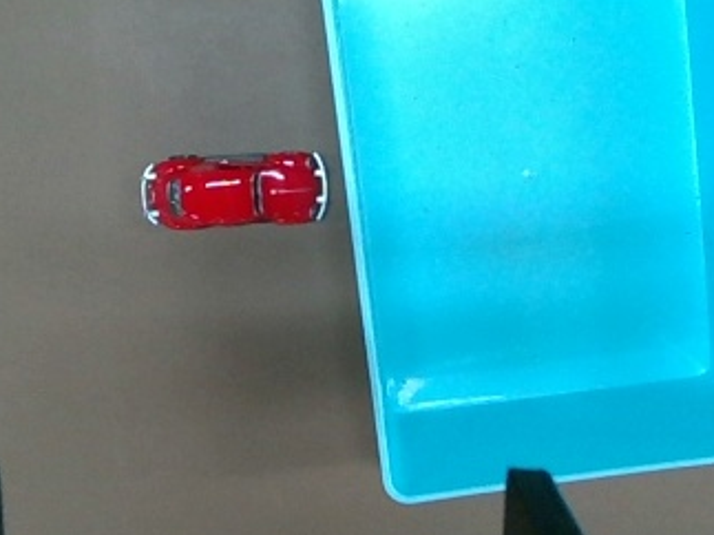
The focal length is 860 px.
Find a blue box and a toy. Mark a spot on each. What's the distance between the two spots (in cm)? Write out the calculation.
Blue box: at (564, 76), depth ≈ 54.9 cm
Toy: at (259, 186), depth ≈ 51.5 cm
Difference in the image plane ≈ 20.6 cm
Depth difference = 54.9 − 51.5 = 3.4 cm
Distance = √(difference in the image plane² + depth difference²) = √(20.6² + 3.4²) = 20.9 cm
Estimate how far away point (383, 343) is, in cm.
57.2
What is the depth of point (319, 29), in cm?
54.6
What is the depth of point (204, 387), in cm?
57.5
